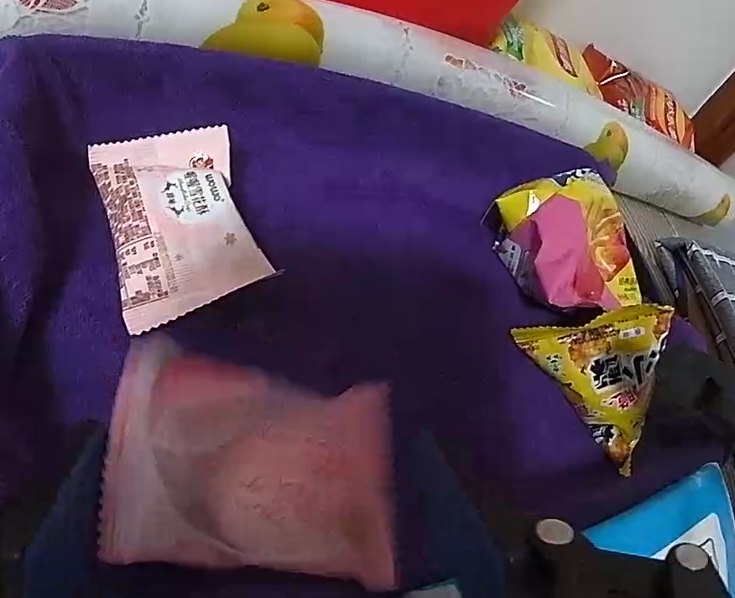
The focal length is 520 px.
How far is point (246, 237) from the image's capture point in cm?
16.7

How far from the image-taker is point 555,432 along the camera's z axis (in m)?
0.21

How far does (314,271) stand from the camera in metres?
0.20

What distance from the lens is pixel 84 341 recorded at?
0.457 ft

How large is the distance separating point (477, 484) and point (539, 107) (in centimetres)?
25.4

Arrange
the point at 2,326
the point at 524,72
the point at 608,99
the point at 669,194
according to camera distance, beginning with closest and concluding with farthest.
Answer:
the point at 2,326
the point at 524,72
the point at 669,194
the point at 608,99

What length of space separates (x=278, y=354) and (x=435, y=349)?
0.219 ft

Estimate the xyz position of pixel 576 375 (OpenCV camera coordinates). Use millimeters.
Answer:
(92, 33, 210)

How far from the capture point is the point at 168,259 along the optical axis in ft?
0.51

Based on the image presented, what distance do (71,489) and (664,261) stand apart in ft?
1.36

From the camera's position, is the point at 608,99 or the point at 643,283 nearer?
the point at 643,283

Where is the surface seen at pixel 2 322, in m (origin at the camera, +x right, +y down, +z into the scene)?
(-0.098, 0.007, 0.115)

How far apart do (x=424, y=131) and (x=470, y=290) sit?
0.280ft

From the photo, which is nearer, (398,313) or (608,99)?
(398,313)

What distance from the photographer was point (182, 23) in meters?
0.18

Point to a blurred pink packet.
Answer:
[247, 467]

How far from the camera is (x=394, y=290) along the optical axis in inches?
8.32

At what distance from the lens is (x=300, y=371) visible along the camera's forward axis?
170 millimetres
